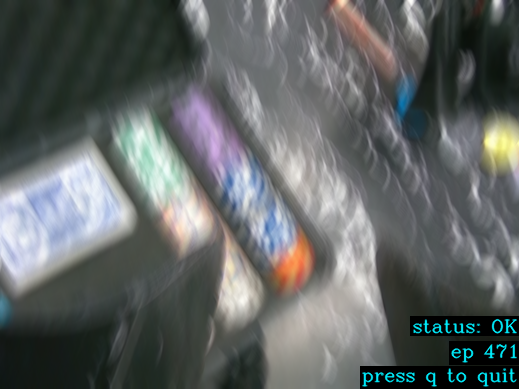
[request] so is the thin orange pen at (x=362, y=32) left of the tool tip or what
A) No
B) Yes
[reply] A
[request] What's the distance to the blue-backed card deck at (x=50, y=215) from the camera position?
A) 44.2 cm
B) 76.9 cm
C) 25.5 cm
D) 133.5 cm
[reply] C
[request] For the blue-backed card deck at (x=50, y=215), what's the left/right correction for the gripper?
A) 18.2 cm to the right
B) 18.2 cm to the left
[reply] B
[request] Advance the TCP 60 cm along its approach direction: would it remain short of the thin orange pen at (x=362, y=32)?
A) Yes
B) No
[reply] B
